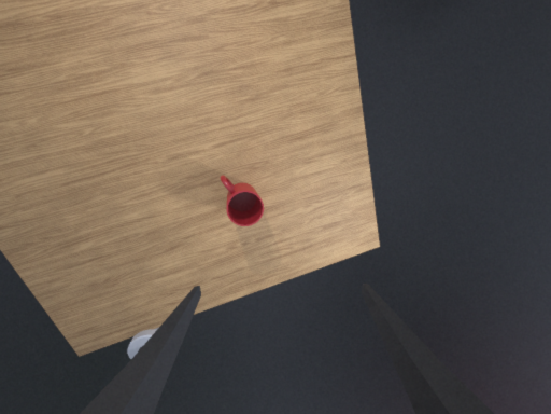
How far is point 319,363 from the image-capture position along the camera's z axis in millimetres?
1735

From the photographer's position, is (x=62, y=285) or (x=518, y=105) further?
(x=518, y=105)

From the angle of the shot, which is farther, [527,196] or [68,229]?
[527,196]

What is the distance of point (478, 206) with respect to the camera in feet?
5.456

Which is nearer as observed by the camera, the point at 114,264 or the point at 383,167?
the point at 114,264

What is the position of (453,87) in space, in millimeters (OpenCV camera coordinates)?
(1144, -764, 1370)

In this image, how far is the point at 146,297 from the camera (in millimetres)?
510

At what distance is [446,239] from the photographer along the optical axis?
1681mm

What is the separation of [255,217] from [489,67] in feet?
6.398

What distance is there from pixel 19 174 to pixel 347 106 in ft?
2.213

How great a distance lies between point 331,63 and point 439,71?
1.349m

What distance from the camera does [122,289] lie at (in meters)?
0.493

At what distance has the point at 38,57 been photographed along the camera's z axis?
0.365 metres

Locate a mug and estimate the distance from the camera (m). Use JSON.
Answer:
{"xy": [242, 203], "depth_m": 0.496}

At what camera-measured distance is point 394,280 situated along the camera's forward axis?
1678mm

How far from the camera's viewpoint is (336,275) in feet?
5.086

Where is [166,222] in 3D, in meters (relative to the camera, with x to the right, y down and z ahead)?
(-0.244, 0.035, 0.476)

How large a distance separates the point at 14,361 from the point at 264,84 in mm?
2041
